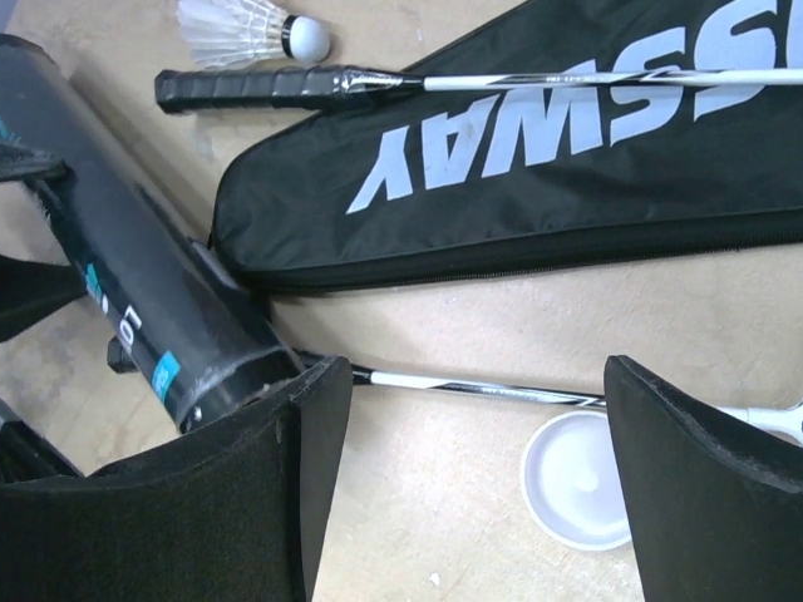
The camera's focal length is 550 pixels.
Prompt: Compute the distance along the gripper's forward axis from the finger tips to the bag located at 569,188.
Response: Roughly 14.7 cm.

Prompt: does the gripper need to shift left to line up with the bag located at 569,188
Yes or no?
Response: No.

